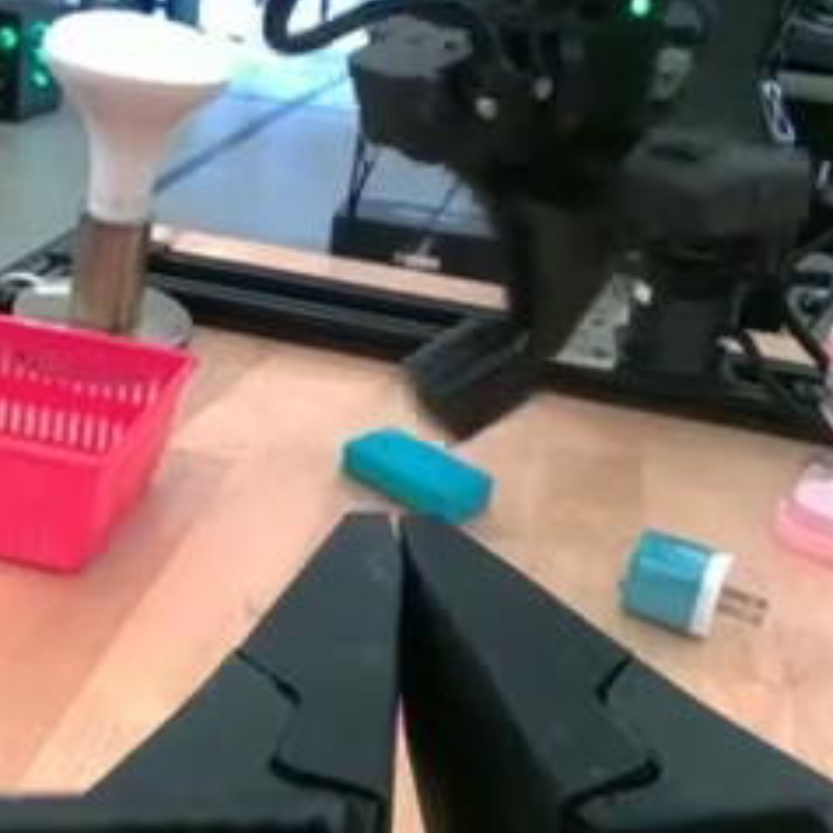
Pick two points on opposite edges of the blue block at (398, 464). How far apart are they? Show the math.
Physical size ≈ 6.6 cm
Edge pixels: (353, 440), (482, 510)
Size in pixels = √((482 - 353)² + (510 - 440)²) = 147 px
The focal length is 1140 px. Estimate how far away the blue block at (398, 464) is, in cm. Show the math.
Distance from the camera = focal length × physical size / size in pixels = 1140 × 6.6 / 147 = 51.2 cm
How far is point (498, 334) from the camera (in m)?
0.441
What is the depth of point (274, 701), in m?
0.069
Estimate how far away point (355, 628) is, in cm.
8.0
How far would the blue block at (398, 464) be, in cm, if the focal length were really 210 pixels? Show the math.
Distance from the camera = focal length × physical size / size in pixels = 210 × 6.6 / 147 = 9.4 cm
